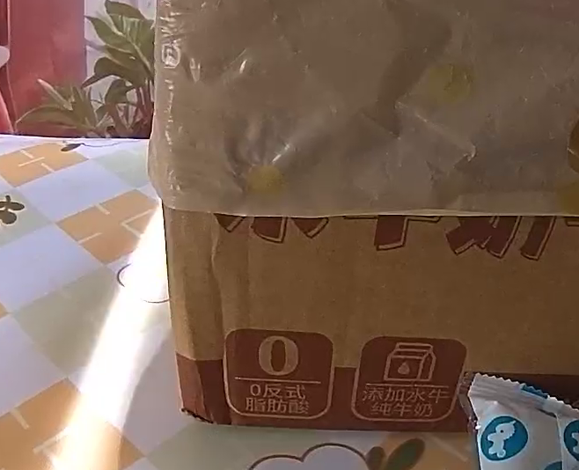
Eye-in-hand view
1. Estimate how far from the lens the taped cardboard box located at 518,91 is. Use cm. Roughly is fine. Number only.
16
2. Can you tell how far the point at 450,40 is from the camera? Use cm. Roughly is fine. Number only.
15
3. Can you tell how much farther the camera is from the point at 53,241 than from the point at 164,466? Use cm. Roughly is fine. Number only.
11
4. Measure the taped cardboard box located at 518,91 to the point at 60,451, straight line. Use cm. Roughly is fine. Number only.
20
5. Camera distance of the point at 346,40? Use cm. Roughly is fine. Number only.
15
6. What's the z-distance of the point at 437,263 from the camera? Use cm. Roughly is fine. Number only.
19
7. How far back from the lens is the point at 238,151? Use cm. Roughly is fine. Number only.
17
